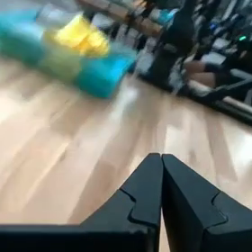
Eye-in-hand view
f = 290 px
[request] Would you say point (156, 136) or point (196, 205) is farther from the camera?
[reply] Point (156, 136).
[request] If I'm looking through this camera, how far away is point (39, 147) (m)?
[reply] About 0.371 m.
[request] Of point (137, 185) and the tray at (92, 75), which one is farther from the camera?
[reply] The tray at (92, 75).
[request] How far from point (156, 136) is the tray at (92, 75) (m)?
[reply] About 0.163 m.
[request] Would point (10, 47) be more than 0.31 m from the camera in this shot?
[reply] Yes.
